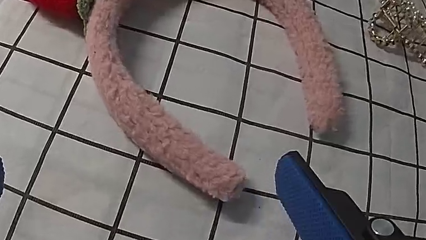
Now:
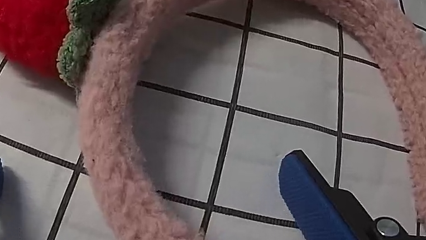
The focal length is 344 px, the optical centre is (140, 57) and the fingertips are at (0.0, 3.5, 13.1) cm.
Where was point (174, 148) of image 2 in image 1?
[140, 61]
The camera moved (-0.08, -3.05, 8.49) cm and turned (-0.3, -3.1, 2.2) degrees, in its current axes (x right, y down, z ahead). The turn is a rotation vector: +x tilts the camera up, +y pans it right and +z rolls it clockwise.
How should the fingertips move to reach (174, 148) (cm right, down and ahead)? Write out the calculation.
In image 1: (140, 61)
Lens distortion: small
Without the rotation = (140, 61) rotated by (0.3, 3.1, -2.2) degrees = (159, 59)
Parallax in y = 59 - 148 = -89 px
Pixels from centre = 59 - 57 = 2 px
Depth = (focal length * move down - pixels from centre * move ahead) / parallax = (344 * (-3.05) - 2 * 8.49) / (-89) = (-1049.2 - 16.98) / (-89) = -1066.18 / (-89) = 12.0 cm
Right of the camera = (x - centre x) * depth / focal length = (174 - 140) * 12.0 / 344 = 1.2 cm
Down from the camera = (y - centre y) * depth / focal length = (148 - 57) * 12.0 / 344 = 3.2 cm
From the fingertips = (right, down, depth) - fingertips = (1.2, 3.2, 12.0) - (0.0, 3.5, 13.1) = (1.2, -0.3, -1.1) cm
Would closing now pinch that exact spot? yes
